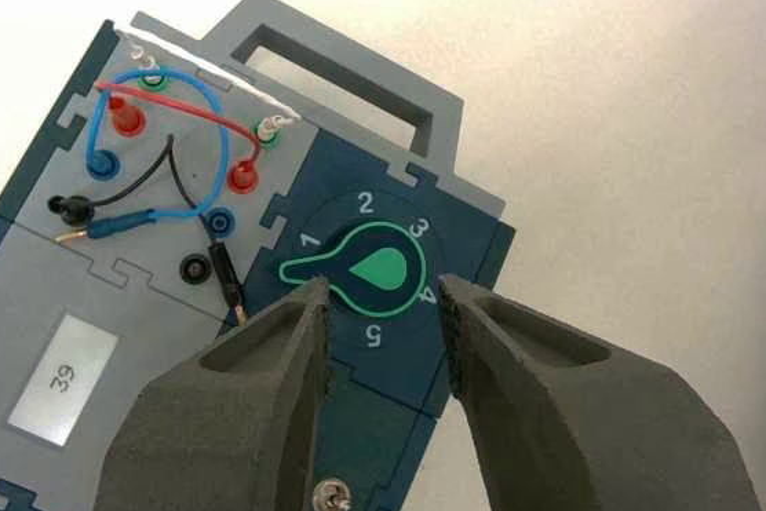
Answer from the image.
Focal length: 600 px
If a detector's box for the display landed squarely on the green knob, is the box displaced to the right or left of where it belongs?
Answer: right
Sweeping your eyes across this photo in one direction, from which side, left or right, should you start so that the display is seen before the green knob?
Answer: left
